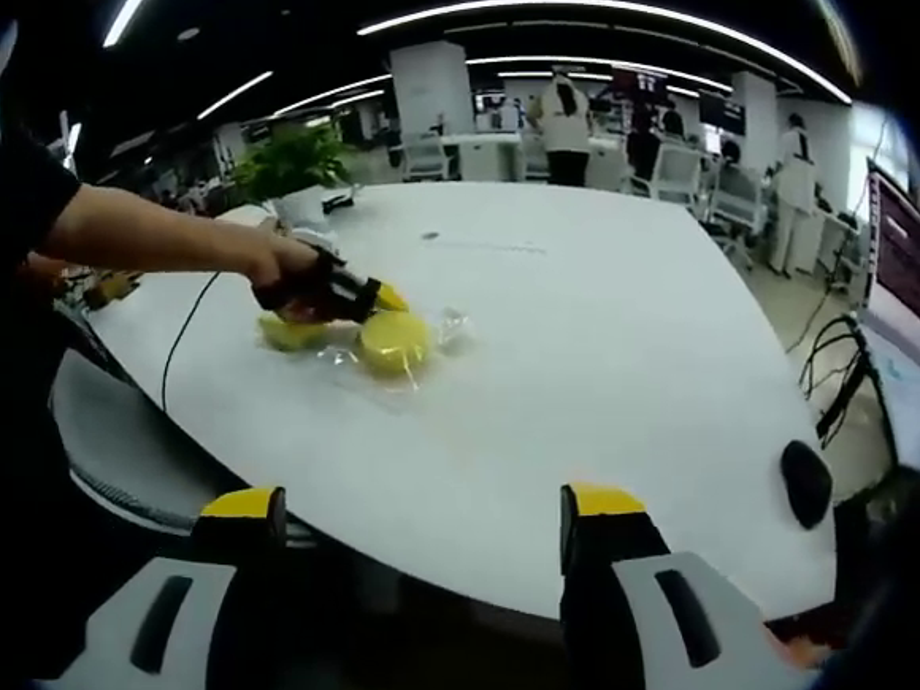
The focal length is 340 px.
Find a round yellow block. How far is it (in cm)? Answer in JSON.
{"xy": [392, 337], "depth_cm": 37.1}
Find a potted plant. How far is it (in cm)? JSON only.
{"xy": [286, 173], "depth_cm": 75.3}
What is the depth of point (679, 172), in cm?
172.0
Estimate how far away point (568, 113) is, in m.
1.944
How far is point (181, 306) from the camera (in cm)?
65.9
